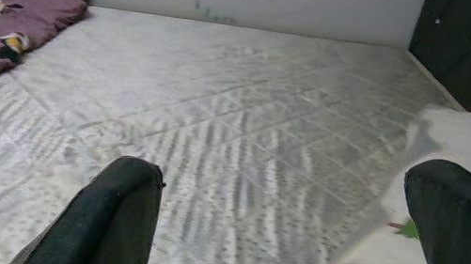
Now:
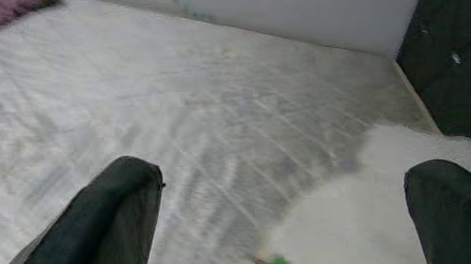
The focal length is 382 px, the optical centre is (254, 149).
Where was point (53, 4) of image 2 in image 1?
[84, 16]
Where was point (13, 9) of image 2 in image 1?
[54, 24]
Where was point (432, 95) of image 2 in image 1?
[454, 80]
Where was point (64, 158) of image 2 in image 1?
[158, 158]
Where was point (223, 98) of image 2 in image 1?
[272, 95]
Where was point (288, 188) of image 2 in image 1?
[357, 171]
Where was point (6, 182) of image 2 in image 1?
hidden
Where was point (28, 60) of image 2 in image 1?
[86, 72]
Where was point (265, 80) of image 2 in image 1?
[302, 76]
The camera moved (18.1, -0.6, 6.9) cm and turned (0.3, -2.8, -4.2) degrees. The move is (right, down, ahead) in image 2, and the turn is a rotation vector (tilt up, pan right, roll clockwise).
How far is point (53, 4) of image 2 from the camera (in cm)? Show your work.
Match in image 1: (84, 16)
Lens distortion: small
Without the rotation = (84, 16) rotated by (-0.3, 2.8, 4.2) degrees = (116, 10)
Disparity in x = 116 - 53 = 63 px
Pixels from centre = 116 - 254 = -138 px
Depth = (focal length * move right - pixels from centre * move ahead) / disparity = (382 * 18.1 - (-138) * 6.9) / 63 = (6914.2 - (-952.2)) / 63 = 7866.4 / 63 = 124.9 cm
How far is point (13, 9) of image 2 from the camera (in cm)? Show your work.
Match in image 1: (54, 24)
Lens distortion: small
Without the rotation = (54, 24) rotated by (-0.3, 2.8, 4.2) degrees = (87, 16)
Disparity in x = 87 - 13 = 74 px
Pixels from centre = 87 - 254 = -167 px
Depth = (focal length * move right - pixels from centre * move ahead) / disparity = (382 * 18.1 - (-167) * 6.9) / 74 = (6914.2 - (-1152.3)) / 74 = 8066.5 / 74 = 109.0 cm
